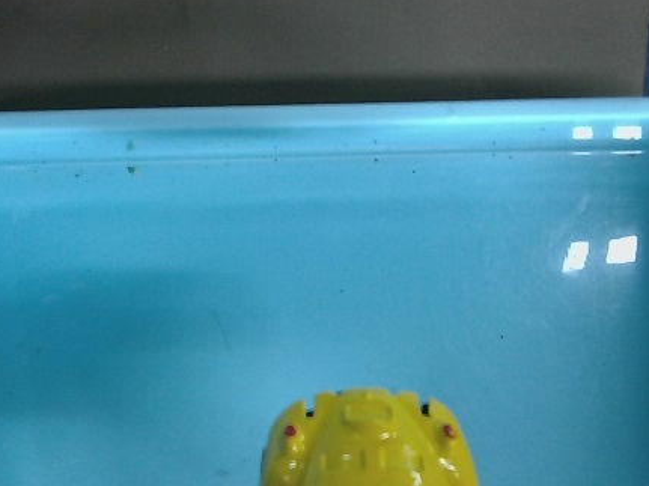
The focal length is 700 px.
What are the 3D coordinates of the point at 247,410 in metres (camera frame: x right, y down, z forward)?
(-0.029, 0.063, 0.263)

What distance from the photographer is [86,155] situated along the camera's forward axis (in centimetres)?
24.8

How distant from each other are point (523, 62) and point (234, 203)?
117 mm

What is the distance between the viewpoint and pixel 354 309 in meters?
0.260

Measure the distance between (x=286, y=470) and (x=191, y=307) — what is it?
0.404 feet

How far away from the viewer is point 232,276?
0.843 feet

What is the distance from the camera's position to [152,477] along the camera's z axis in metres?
0.265

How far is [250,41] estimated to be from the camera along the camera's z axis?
0.819ft

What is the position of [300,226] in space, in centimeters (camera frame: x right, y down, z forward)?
(-0.9, -0.6, 25.6)

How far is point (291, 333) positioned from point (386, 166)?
71 mm

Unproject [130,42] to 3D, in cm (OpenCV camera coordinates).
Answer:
(-7.0, -7.2, 24.8)

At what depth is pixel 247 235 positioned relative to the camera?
0.255 metres

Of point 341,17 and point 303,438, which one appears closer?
point 303,438

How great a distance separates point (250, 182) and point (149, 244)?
0.044m

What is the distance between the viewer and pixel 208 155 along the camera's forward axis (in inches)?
9.86

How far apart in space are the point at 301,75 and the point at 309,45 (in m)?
0.011

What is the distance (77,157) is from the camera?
0.814 ft

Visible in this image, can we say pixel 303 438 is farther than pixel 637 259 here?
No

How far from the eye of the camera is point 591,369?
266 mm

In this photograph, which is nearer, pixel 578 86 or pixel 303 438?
pixel 303 438

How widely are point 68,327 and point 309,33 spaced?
14.0 centimetres
